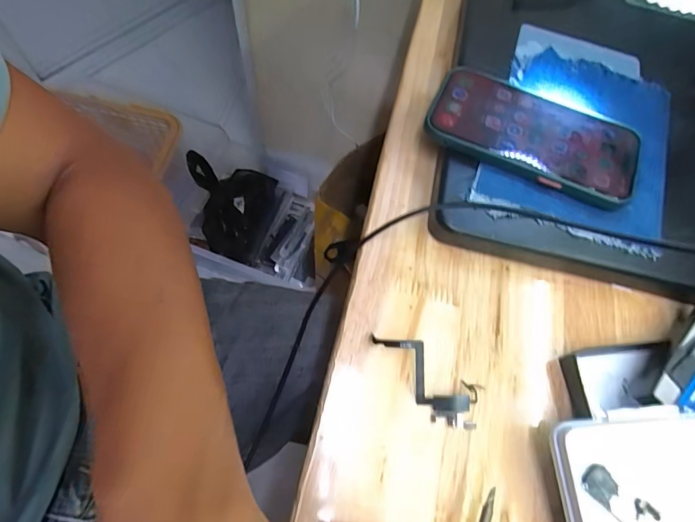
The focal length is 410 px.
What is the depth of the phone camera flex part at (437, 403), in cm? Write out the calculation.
Opposite edges: (370, 335), (468, 412)
Actual span parallel to the image plane ≈ 7.5 cm
Apparent span = √((468 − 370)² + (412 − 335)²) = 125 px
Depth = focal length × actual span ÷ apparent span = 410 × 7.5 ÷ 125 = 24.6 cm
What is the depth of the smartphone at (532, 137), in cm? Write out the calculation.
Opposite edges: (432, 101), (636, 179)
Actual span parallel to the image plane ≈ 15.6 cm
Apparent span = √((636 − 432)² + (179 − 101)²) = 218 px
Depth = focal length × actual span ÷ apparent span = 410 × 15.6 ÷ 218 = 29.3 cm
